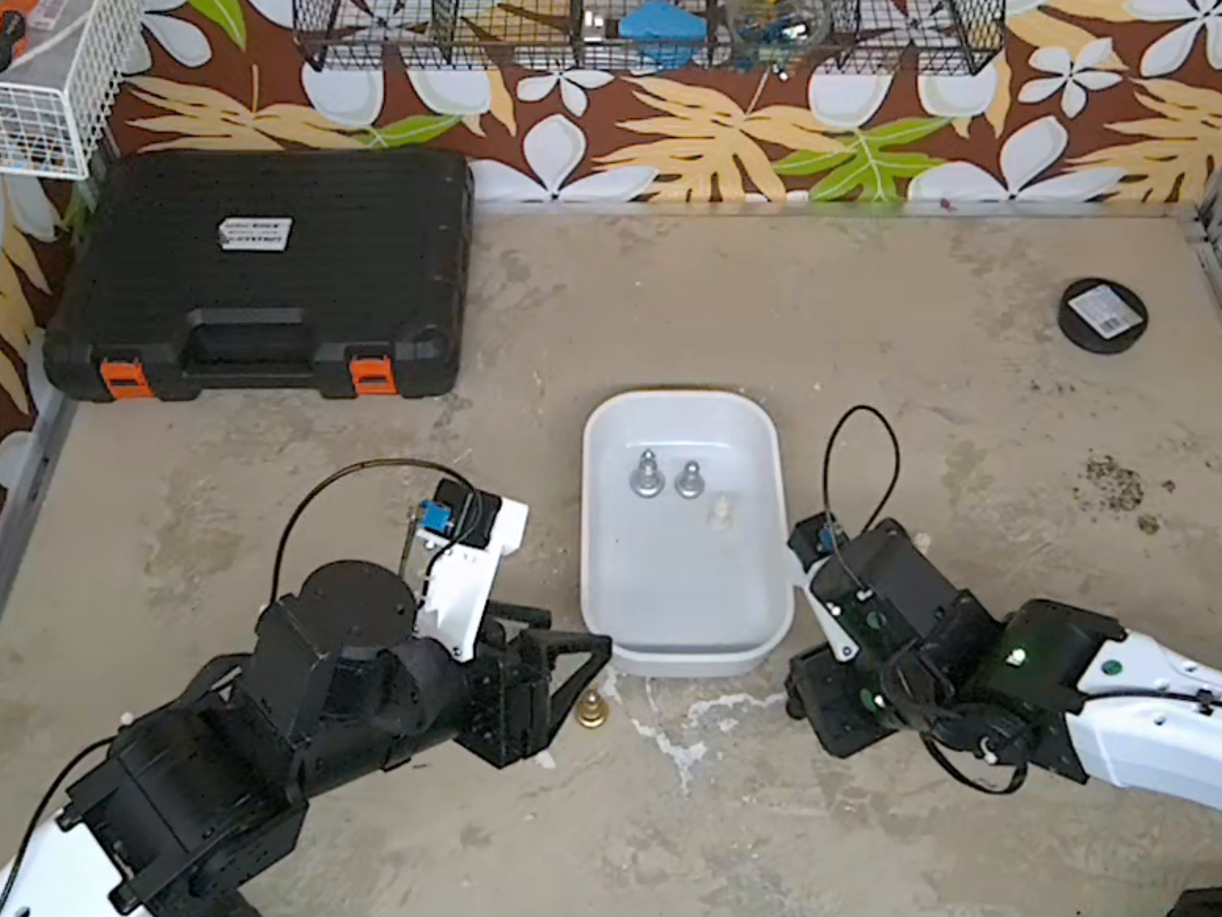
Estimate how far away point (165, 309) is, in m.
1.040
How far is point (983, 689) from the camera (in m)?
0.598
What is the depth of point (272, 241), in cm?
110.9
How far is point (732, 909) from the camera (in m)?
0.809
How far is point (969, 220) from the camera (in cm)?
124.0
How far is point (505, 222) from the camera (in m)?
1.234
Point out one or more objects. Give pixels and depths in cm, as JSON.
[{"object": "blue object in basket", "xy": [669, 33], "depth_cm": 95.7}, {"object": "black tool case", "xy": [180, 272], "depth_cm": 110.7}, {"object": "black round tape disc", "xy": [1100, 313], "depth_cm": 112.6}]
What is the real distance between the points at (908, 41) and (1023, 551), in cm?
48.7
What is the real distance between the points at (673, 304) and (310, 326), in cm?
35.7
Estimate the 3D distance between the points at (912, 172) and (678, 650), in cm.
62.2
